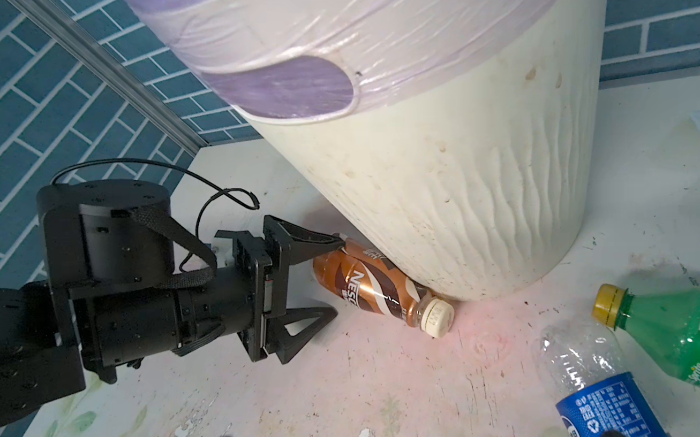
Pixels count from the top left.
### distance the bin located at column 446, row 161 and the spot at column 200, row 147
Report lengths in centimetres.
79.6 cm

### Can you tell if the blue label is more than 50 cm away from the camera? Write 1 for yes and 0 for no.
0

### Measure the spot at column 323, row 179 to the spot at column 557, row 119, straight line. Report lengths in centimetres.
14.0 cm

